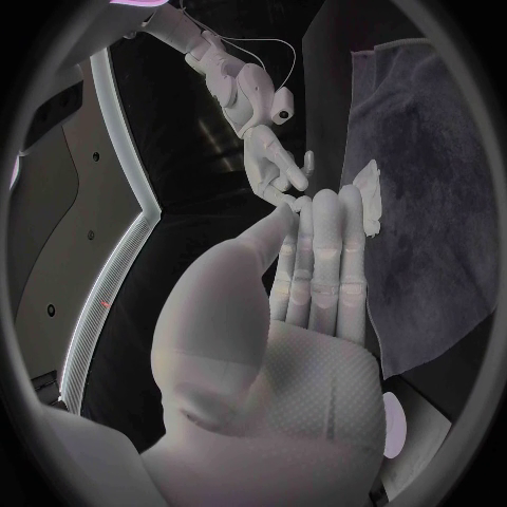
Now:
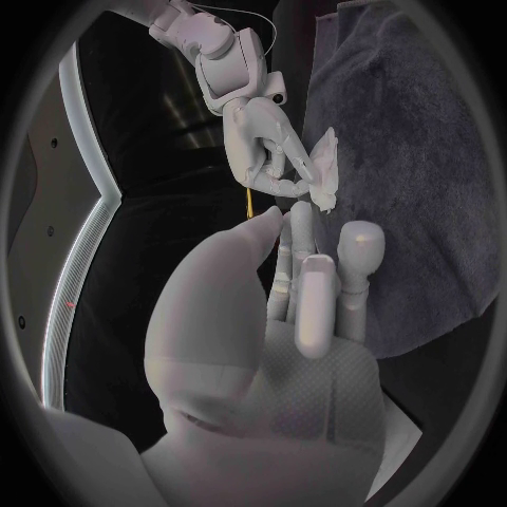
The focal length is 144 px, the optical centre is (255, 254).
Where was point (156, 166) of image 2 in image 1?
[193, 188]
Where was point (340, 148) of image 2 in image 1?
[382, 179]
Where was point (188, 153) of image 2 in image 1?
[224, 177]
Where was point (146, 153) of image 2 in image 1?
[183, 175]
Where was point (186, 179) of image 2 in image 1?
[222, 201]
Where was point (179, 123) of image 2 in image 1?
[214, 148]
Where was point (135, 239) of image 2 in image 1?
[172, 255]
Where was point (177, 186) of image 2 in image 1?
[214, 207]
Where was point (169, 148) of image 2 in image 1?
[205, 171]
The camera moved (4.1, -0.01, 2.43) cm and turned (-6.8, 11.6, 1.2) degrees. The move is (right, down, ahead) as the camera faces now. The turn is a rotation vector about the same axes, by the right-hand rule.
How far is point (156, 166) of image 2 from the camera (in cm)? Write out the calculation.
Match in image 1: (193, 188)
Lens distortion: too large to triangulate
Depth ≈ 98.1 cm
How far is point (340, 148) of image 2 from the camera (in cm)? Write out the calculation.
Match in image 1: (382, 179)
Lens distortion: too large to triangulate
Depth ≈ 14.4 cm
